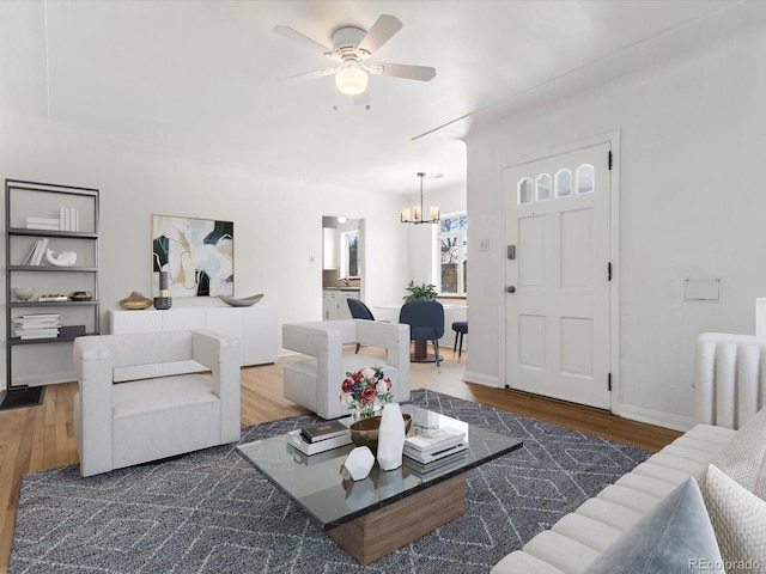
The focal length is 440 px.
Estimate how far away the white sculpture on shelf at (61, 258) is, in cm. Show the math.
Edge pixels: (45, 256), (76, 259)
Actual span ≈ 31.7 cm
Span in the image = sqrt((76 - 45)^2 + (259 - 256)^2) = 31 px
Depth = focal length * actual span / span in the image = 440 * 31.7 / 31 = 449.9 cm
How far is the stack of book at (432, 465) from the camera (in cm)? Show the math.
Edge pixels: (402, 465), (465, 460)
Actual span ≈ 24.8 cm
Span in the image = sqrt((465 - 402)^2 + (465 - 460)^2) = 63 px
Depth = focal length * actual span / span in the image = 440 * 24.8 / 63 = 173.2 cm
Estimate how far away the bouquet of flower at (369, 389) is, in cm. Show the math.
Edge pixels: (365, 367), (365, 418)
Actual span ≈ 22.2 cm
Span in the image = 418 - 367 = 51 px
Depth = focal length * actual span / span in the image = 440 * 22.2 / 51 = 191.5 cm
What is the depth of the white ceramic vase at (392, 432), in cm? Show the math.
Edge pixels: (394, 402), (388, 471)
Actual span ≈ 26.7 cm
Span in the image = sqrt((394 - 388)^2 + (471 - 402)^2) = 69 px
Depth = focal length * actual span / span in the image = 440 * 26.7 / 69 = 170.3 cm
